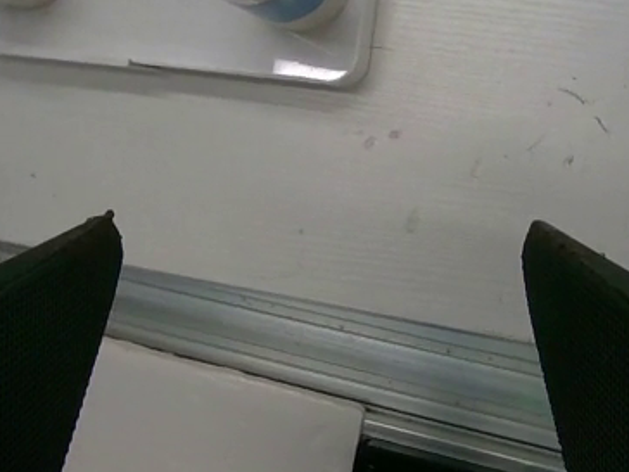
Approach-axis distance from fingertips to the tray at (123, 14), please. I need it in centimetres. No need to be exact. Say it as you would aloud.
Answer:
twenty-six centimetres
Side offset from my fingertips to the tray, in centimetres? No need to be exact. Say it as you would aloud.
Answer:
left: fourteen centimetres
